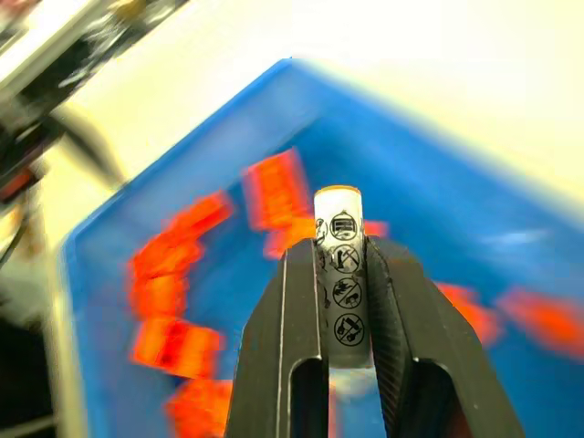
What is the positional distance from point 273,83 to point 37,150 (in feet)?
0.55

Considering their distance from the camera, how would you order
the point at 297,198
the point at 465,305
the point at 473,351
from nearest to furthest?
the point at 473,351
the point at 465,305
the point at 297,198

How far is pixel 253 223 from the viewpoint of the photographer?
26.3 centimetres

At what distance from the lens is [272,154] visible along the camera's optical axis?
0.29m

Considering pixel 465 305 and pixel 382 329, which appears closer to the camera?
pixel 382 329

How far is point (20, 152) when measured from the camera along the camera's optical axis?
0.669 ft

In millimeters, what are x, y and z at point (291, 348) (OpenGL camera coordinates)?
(1, -21, -59)

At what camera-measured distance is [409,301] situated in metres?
0.07

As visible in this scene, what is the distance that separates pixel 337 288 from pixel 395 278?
0.061ft

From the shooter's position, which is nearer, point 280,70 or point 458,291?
point 458,291

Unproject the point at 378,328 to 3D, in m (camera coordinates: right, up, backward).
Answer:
(0.019, -0.023, -0.075)

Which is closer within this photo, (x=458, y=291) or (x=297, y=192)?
(x=458, y=291)

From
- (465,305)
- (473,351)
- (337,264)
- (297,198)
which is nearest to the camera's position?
(473,351)

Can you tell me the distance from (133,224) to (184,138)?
3.19 inches

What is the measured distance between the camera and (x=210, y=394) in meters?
0.20

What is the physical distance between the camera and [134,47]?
643mm

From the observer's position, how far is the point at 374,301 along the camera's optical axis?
0.08 meters

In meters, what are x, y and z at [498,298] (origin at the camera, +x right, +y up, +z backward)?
(0.104, -0.039, -0.175)

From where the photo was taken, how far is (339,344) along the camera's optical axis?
0.269 feet

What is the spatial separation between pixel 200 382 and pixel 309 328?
6.95 inches

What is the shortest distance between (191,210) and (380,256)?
0.24 metres

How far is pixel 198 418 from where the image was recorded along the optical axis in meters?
0.20
